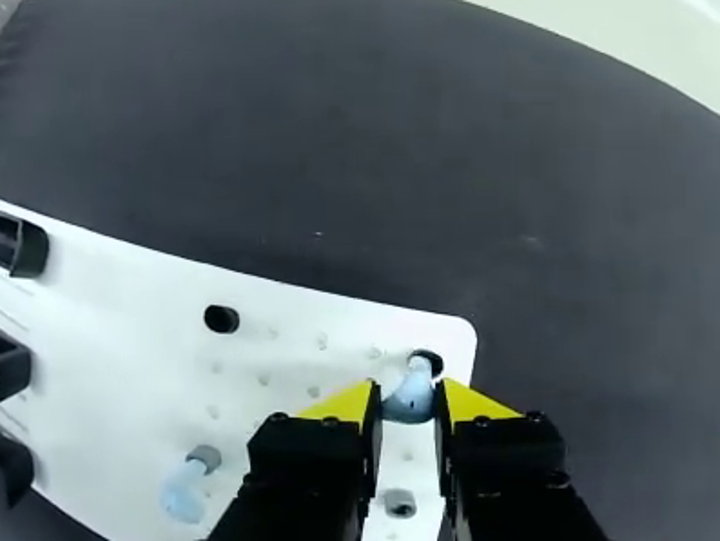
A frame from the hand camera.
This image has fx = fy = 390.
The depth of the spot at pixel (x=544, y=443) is 0.07 m.
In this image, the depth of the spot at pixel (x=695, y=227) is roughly 0.16 m.
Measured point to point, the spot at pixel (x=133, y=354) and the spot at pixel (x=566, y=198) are 0.21 m apart.
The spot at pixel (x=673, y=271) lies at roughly 0.16 m from the camera.
